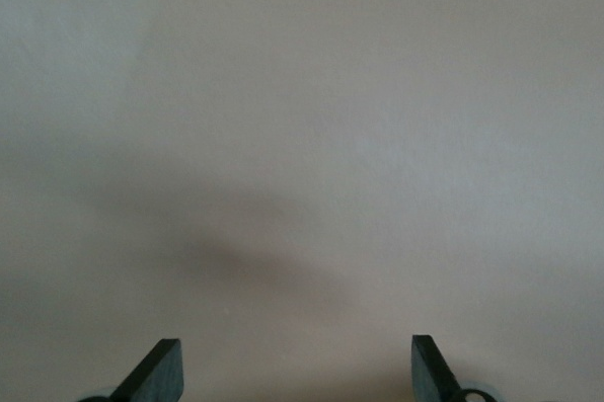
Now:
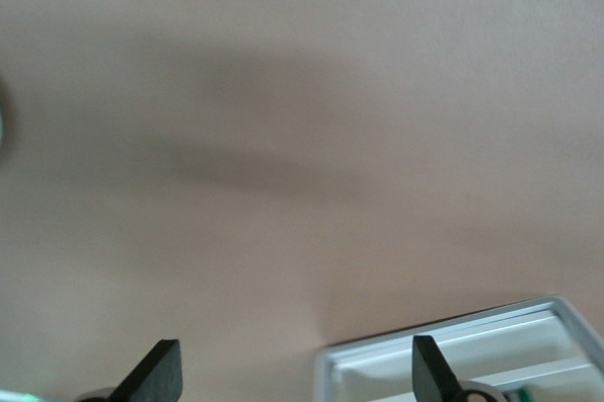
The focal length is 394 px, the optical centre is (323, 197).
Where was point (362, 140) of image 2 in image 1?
[329, 321]
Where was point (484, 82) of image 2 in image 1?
[458, 278]
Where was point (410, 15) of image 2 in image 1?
[392, 206]
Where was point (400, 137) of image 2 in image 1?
[370, 323]
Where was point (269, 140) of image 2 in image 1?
[227, 307]
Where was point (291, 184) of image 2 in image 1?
[242, 361]
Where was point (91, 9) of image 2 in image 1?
[70, 146]
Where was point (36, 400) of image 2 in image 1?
out of view
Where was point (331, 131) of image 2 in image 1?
[298, 307]
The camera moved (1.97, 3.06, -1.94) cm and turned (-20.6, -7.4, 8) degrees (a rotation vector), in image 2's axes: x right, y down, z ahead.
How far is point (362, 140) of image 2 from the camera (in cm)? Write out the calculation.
In image 1: (329, 321)
Lens distortion: small
With the camera's turn undone = (329, 321) rotated by (20.6, 7.4, -8) degrees = (386, 171)
Disparity in y = 171 - 140 = 31 px
Pixels from centre = 171 - 197 = -26 px
Depth = (focal length × move down - pixels from centre × move ahead) / disparity = (394 × 3.06 - (-26) × (-1.94)) / 31 = (1205.64 - 50.44) / 31 = 1155.2 / 31 = 37.3 cm
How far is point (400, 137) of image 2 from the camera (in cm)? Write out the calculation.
In image 1: (370, 323)
Lens distortion: small
With the camera's turn undone = (370, 323) rotated by (20.6, 7.4, -8) degrees = (427, 168)
Disparity in y = 168 - 137 = 31 px
Pixels from centre = 168 - 197 = -29 px
Depth = (focal length × move down - pixels from centre × move ahead) / disparity = (394 × 3.06 - (-29) × (-1.94)) / 31 = (1205.64 - 56.26) / 31 = 1149.38 / 31 = 37.1 cm
